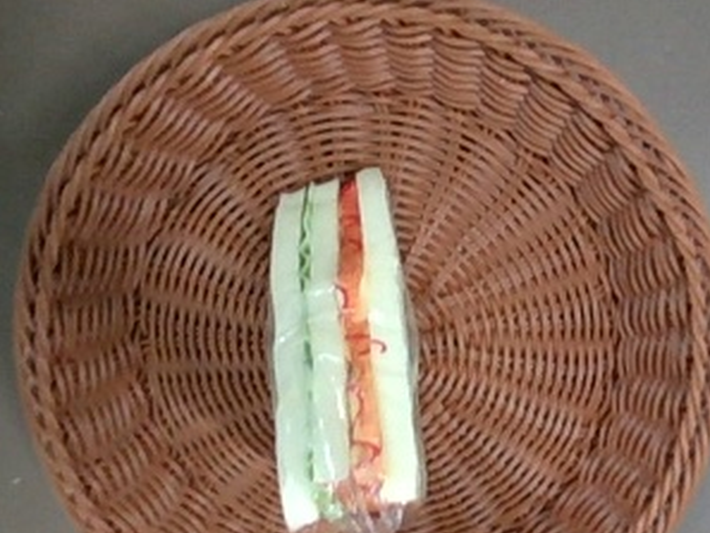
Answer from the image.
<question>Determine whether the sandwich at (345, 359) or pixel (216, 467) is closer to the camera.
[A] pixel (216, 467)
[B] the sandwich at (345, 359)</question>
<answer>B</answer>
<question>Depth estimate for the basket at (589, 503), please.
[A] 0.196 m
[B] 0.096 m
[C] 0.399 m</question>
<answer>C</answer>
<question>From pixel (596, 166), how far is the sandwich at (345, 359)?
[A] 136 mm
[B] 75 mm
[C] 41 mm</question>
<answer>A</answer>
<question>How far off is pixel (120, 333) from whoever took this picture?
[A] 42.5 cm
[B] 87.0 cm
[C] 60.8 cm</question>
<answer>A</answer>
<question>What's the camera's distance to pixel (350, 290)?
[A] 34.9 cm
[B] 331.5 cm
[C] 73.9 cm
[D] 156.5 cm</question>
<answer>A</answer>
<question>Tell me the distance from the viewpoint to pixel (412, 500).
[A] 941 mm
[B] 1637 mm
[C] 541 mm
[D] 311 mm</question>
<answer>D</answer>
